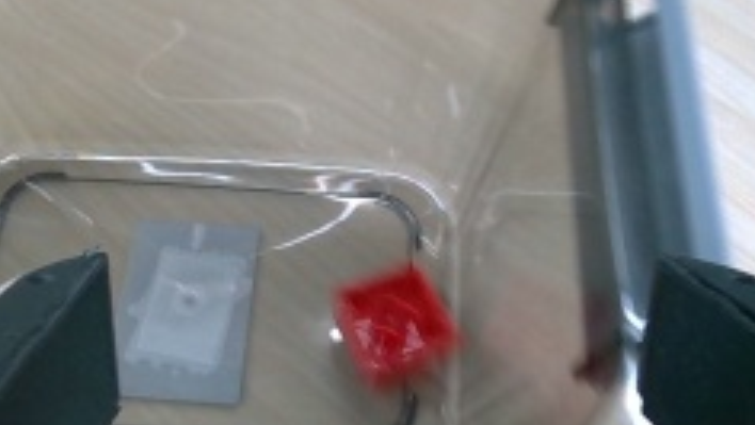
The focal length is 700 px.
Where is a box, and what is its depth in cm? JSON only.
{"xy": [599, 68], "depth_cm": 14.9}
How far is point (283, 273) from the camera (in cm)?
26.9
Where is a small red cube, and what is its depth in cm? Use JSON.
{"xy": [395, 321], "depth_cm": 24.3}
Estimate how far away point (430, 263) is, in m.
0.270
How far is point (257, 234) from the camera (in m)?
0.276
